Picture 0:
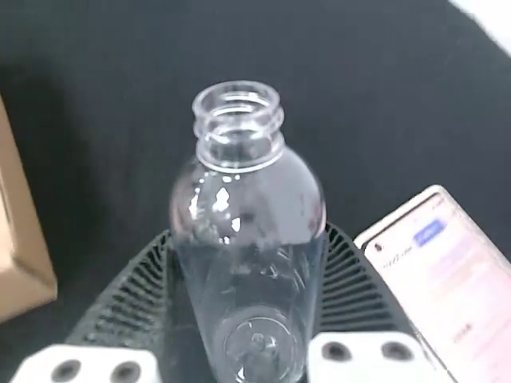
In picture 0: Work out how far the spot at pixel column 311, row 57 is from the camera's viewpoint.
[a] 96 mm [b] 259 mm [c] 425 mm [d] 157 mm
b
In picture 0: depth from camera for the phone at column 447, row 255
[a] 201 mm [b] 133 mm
a
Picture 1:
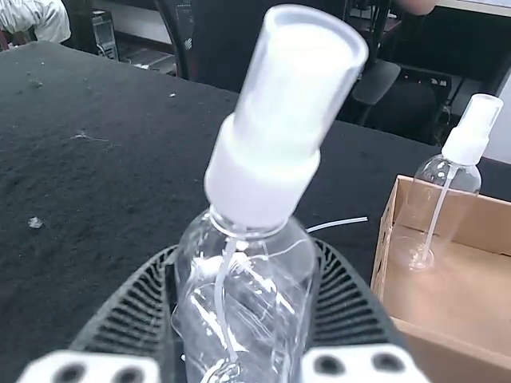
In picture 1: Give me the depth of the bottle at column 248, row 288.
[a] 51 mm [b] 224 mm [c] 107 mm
c
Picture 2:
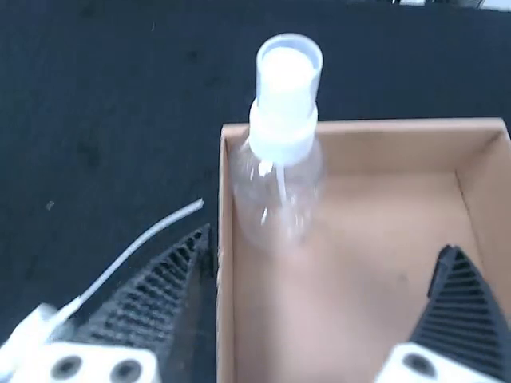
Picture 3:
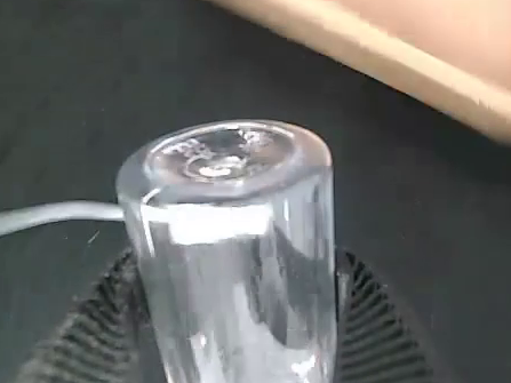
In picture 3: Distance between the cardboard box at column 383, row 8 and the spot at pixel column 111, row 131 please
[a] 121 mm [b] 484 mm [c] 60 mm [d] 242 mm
a
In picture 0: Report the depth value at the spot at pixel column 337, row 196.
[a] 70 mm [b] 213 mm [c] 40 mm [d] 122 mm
b
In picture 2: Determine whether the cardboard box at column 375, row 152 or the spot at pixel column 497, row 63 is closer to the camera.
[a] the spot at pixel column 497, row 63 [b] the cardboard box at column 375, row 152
b
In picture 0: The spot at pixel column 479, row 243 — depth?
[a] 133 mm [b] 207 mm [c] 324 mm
b
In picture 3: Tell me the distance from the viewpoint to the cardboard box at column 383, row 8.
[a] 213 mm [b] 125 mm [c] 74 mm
a
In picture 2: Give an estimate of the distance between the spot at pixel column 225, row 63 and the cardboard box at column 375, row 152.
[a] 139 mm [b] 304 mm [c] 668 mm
a
